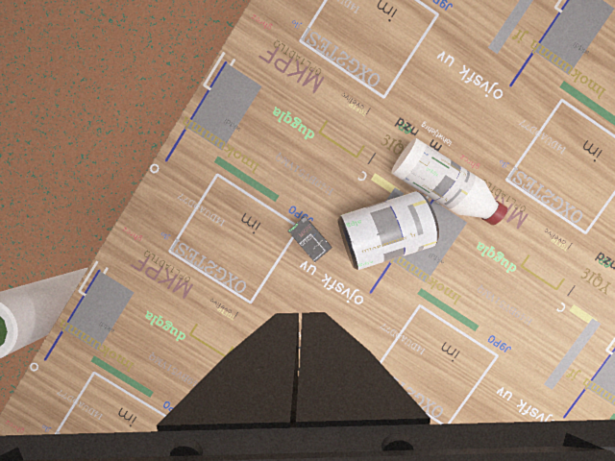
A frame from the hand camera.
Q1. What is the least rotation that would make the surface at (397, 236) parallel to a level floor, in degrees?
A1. about 9°

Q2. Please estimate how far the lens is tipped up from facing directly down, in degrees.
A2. about 4°

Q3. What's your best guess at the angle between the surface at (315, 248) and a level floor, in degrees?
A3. about 0°

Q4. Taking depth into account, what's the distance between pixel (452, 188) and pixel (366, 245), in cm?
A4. about 13.0 centimetres

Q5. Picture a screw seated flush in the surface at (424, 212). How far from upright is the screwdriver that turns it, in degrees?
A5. about 19°

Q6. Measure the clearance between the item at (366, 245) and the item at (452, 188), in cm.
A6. about 0.6 centimetres

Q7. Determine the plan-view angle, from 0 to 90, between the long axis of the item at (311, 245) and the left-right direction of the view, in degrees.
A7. about 49°

